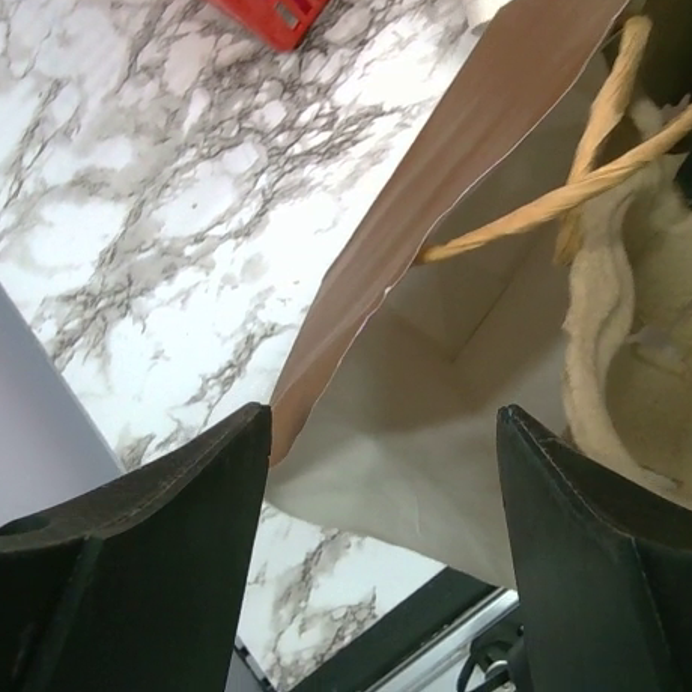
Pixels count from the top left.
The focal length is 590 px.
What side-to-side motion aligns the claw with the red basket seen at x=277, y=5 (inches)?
left 3.4 inches
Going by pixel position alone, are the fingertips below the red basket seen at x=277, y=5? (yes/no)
yes
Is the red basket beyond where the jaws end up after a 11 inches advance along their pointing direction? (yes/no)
yes
